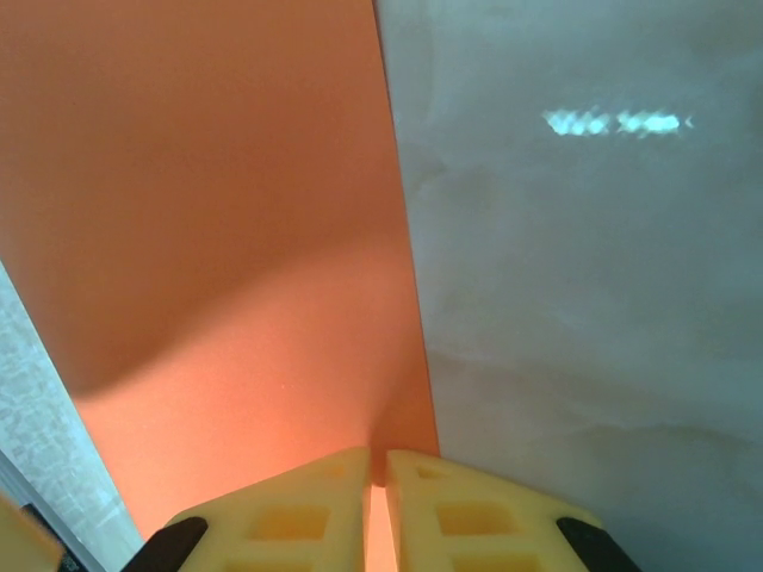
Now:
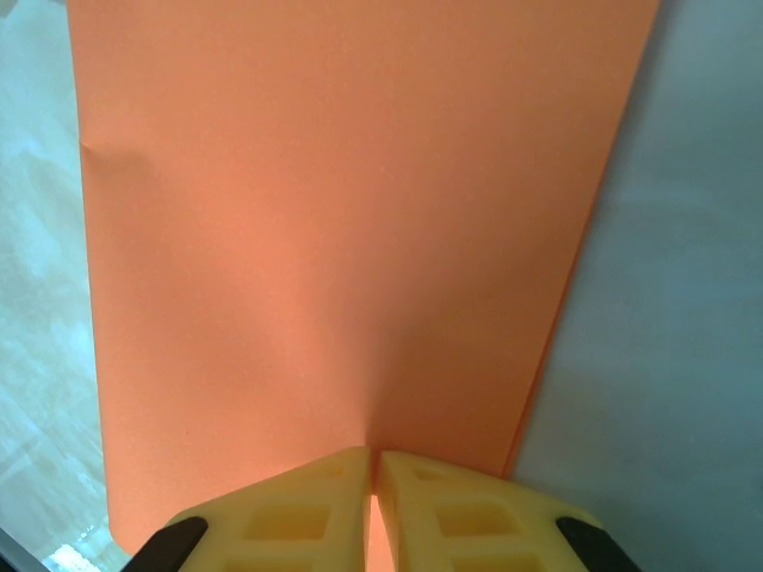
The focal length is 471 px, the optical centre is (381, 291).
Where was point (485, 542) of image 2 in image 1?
on the gripper
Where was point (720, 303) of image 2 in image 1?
[544, 432]
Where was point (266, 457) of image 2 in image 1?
hidden
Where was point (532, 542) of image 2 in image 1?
on the gripper
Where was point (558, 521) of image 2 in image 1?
on the gripper
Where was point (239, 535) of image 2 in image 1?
on the gripper
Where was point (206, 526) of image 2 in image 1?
on the gripper
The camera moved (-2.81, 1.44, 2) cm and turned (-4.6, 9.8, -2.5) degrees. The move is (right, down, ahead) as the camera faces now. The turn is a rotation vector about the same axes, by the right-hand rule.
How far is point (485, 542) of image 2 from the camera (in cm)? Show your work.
Match in image 1: it moves with the camera, so can't triangulate
Estimated depth ≈ 5.8 cm
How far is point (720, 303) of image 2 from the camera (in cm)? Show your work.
Match in image 1: (544, 432)
Lens distortion: small
With the camera's turn undone = (544, 432) rotated by (4.6, -9.8, 2.5) degrees = (451, 392)
Shift in x = 451 - 720 = -269 px
Pixels from centre = 451 - 381 = 70 px
Depth = (focal length * move right - pixels from centre * move ahead) / shift = (471 * (-2.81) - 70 * 2) / (-269) = (-1323.51 - 140) / (-269) = -1463.51 / (-269) = 5.4 cm
